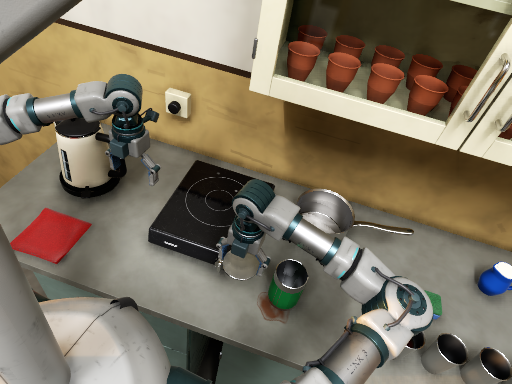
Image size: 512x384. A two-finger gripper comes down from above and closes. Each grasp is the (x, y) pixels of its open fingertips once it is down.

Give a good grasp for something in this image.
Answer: [[270, 280], [301, 297]]

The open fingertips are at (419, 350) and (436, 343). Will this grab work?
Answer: No

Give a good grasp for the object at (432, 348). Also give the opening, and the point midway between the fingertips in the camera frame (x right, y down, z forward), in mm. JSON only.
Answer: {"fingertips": [[427, 339], [451, 375]], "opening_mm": 86, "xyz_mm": [435, 393, 839]}

